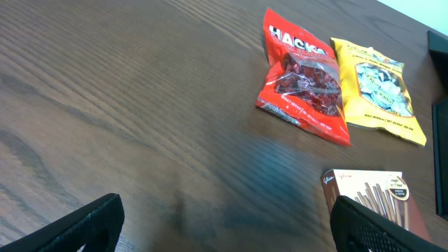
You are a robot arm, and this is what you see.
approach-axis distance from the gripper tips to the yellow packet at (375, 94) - 18.7 cm
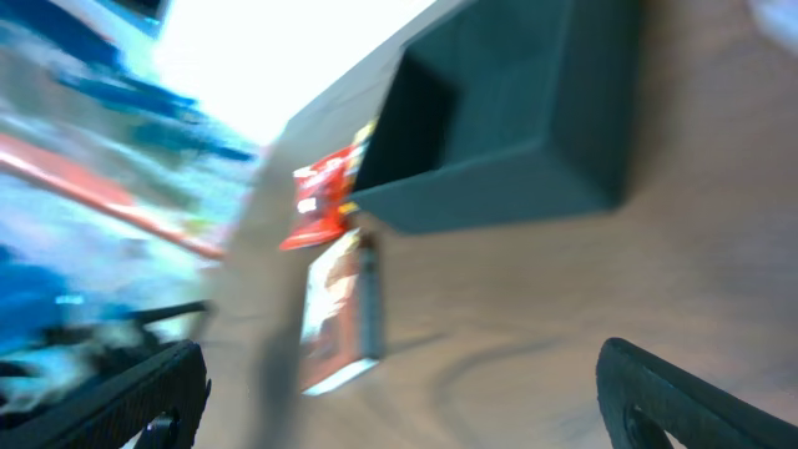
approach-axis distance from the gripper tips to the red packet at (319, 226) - 37.7 cm
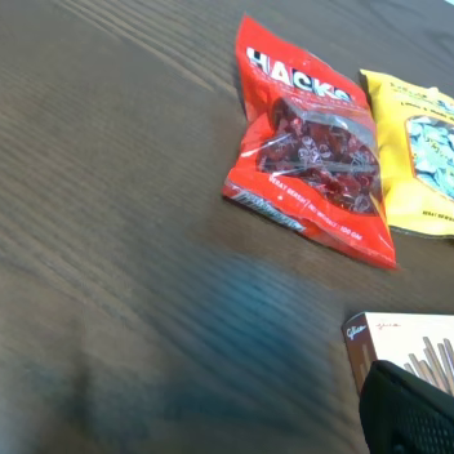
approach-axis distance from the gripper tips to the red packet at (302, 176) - 14.6 cm
